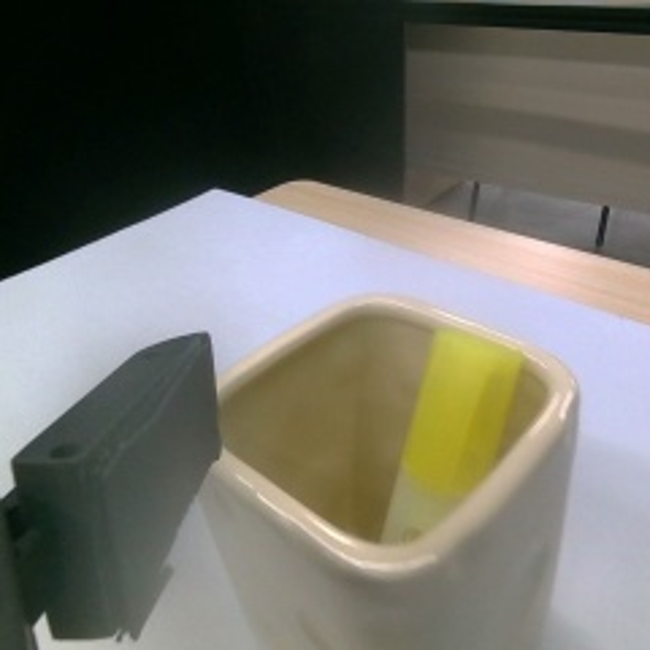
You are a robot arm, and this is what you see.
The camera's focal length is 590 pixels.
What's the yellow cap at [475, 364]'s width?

About 2.4 cm

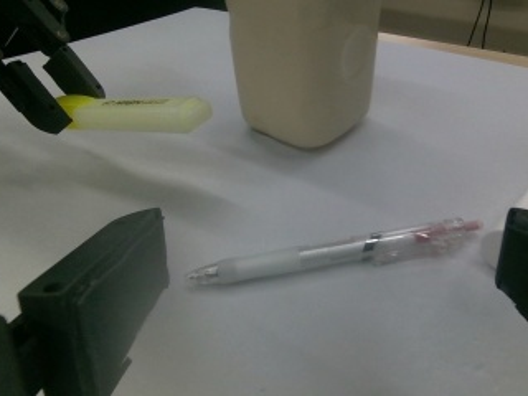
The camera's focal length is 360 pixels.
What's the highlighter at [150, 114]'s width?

About 1.8 cm

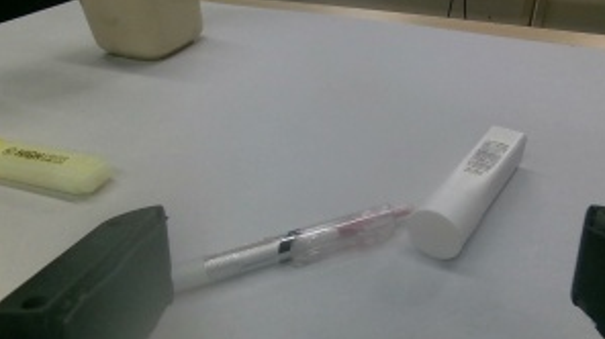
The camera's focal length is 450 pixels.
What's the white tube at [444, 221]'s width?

About 2.2 cm

